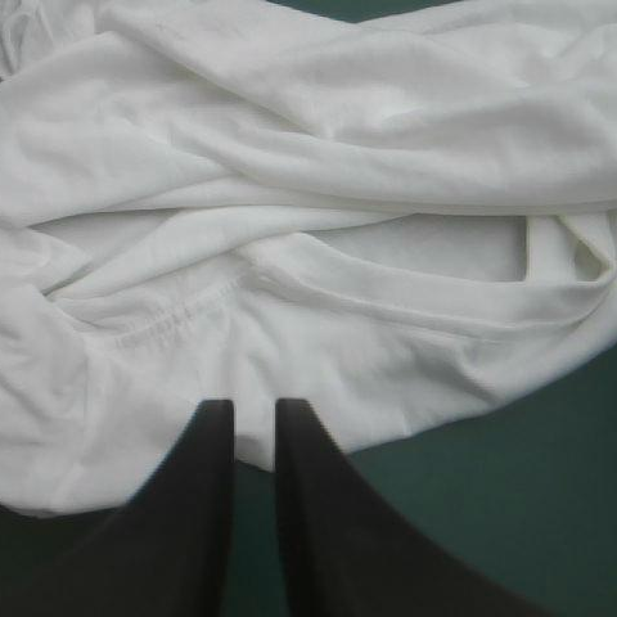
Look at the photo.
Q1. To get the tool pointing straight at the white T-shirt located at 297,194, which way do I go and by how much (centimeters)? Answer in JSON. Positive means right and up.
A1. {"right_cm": 2.0, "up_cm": 0.5}

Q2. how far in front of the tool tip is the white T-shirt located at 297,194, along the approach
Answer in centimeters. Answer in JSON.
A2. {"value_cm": 18.2}

